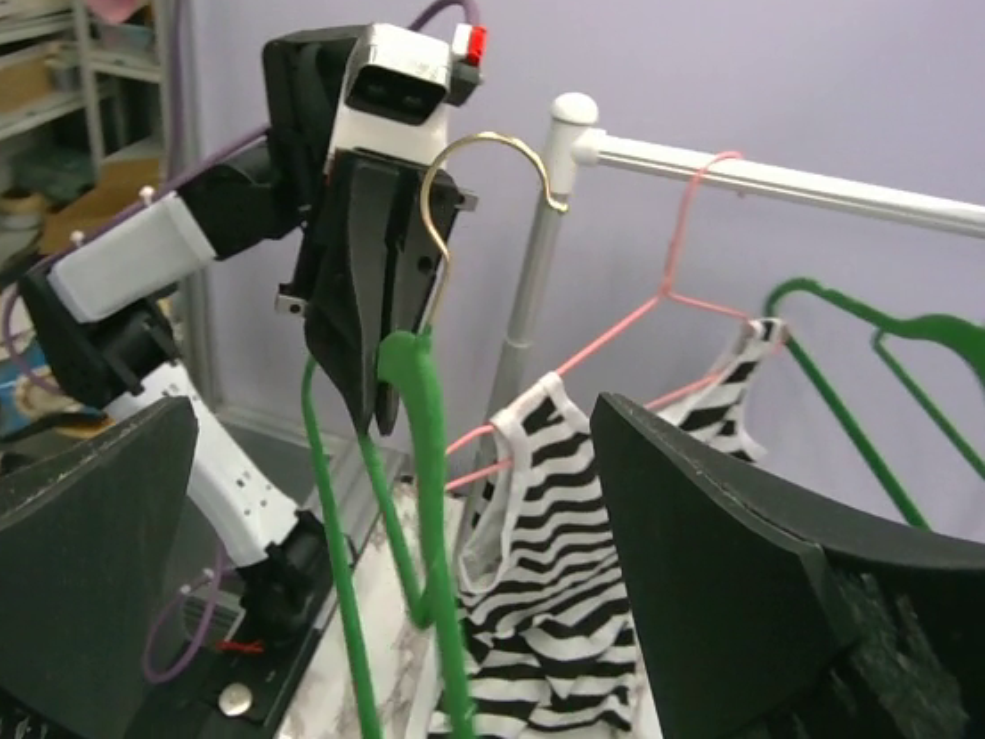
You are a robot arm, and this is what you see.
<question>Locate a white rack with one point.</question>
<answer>column 738, row 170</answer>
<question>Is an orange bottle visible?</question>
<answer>no</answer>
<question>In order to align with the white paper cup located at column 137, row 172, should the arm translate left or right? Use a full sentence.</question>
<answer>I can't find the white paper cup in this picture.</answer>
